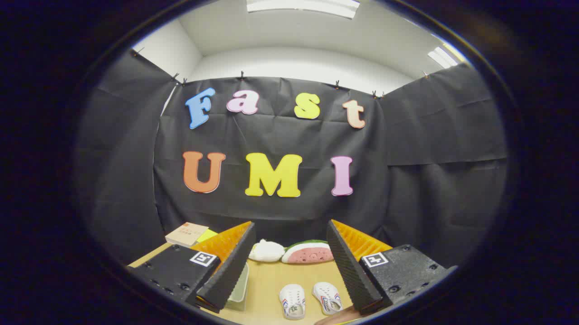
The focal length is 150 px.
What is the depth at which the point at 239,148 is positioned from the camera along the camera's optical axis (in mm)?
829

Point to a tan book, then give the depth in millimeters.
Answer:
[186, 234], 484 millimeters

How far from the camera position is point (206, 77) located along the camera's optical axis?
0.830 meters

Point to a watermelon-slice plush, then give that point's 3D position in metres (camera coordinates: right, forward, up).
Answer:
[307, 253], at (0.065, 0.557, -0.462)

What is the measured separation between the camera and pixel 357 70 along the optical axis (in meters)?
0.984

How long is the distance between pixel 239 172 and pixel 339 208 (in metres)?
0.676

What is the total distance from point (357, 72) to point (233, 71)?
43.92 inches

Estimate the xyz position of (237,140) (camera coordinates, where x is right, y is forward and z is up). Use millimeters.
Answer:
(-343, 828, 181)

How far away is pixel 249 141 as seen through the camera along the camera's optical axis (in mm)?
834

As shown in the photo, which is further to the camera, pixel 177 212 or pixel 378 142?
pixel 378 142

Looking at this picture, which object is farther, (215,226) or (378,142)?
(378,142)

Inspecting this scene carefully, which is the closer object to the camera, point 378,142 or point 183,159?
point 183,159

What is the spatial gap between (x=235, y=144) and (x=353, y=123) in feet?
2.647

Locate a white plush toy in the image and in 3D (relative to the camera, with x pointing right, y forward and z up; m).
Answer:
(267, 251), at (-0.122, 0.551, -0.449)

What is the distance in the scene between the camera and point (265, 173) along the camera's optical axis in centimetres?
84.1

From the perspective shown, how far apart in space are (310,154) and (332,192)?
30.6 centimetres

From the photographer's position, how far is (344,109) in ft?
3.086

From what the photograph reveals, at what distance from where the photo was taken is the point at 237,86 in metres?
0.849

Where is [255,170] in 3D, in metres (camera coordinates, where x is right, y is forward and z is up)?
(-0.224, 0.832, -0.032)

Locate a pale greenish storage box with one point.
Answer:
[239,285]

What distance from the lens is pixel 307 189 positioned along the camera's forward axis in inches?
34.21
